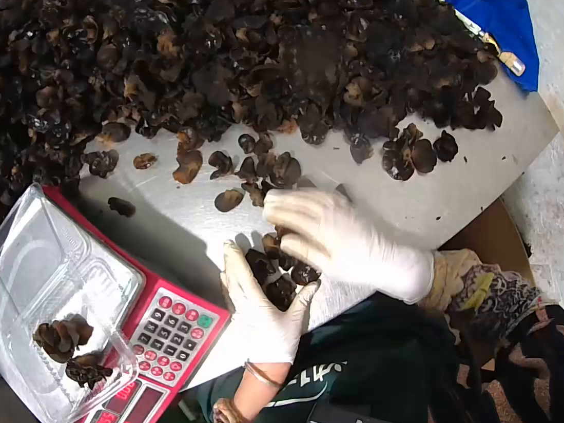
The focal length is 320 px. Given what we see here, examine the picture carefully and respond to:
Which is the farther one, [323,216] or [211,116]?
[211,116]

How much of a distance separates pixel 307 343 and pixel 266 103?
1.053 ft

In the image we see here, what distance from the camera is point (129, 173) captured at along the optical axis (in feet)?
1.360

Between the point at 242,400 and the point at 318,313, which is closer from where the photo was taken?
the point at 242,400

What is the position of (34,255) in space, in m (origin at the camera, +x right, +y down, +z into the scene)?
(-0.306, 0.056, 0.301)

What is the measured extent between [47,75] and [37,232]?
9.00 inches

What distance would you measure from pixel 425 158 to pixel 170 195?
0.345 meters

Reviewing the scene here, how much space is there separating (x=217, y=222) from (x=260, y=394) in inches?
8.70

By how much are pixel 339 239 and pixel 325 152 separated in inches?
5.41

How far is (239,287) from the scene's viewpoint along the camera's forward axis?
1.126 ft

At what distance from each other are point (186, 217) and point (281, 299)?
0.167 m

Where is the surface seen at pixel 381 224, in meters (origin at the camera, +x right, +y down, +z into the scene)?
(0.125, 0.015, 0.379)

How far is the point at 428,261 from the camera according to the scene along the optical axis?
0.306 meters

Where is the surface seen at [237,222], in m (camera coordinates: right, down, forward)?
(-0.057, 0.014, 0.396)

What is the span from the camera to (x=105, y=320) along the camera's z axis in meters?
0.281

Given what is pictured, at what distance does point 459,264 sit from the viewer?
29.5 centimetres

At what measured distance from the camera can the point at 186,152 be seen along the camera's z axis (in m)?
0.403

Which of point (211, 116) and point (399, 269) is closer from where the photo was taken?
point (399, 269)

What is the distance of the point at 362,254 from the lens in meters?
0.305

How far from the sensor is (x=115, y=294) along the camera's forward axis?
0.937 feet

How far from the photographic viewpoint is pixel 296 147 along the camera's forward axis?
0.398 metres
